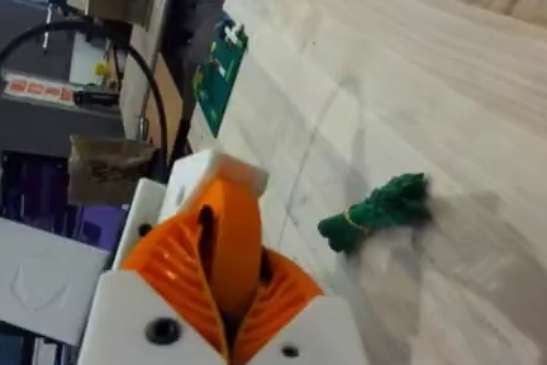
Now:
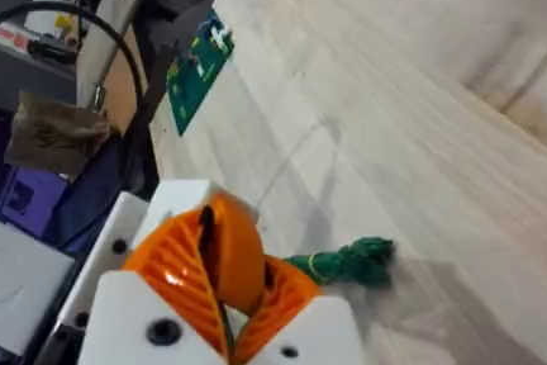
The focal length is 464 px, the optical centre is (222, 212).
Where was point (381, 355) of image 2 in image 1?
[435, 290]
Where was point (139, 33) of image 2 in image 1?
[173, 61]
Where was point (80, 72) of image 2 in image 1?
[124, 110]
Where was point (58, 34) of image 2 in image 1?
[100, 82]
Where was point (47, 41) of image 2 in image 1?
[90, 89]
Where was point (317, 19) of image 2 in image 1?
out of view
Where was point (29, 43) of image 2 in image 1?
[74, 95]
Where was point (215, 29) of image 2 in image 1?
[228, 28]
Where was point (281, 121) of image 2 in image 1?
[301, 93]
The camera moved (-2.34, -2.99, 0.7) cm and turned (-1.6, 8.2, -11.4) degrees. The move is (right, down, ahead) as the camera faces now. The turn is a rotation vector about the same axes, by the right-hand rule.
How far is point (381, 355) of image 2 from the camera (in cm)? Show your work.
Same point in image 1: (435, 290)
Lens distortion: small
Without the rotation = (435, 290) rotated by (1.6, -8.2, 11.4) degrees = (342, 305)
Disparity in y = 305 - 355 = -50 px
Pixels from centre = 305 - 212 = 93 px
Depth = (focal length * move down - pixels from centre * move ahead) / disparity = (464 * (-2.99) - 93 * 0.7) / (-50) = (-1387.36 - 65.1) / (-50) = -1452.46 / (-50) = 29.0 cm
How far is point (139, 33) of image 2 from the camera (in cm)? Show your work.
Same point in image 1: (173, 61)
Lens distortion: small
Without the rotation = (173, 61) rotated by (1.6, -8.2, 11.4) degrees = (137, 30)
Disparity in y = 30 - 33 = -3 px, too small to triangulate
Depth ~ 166.3 cm
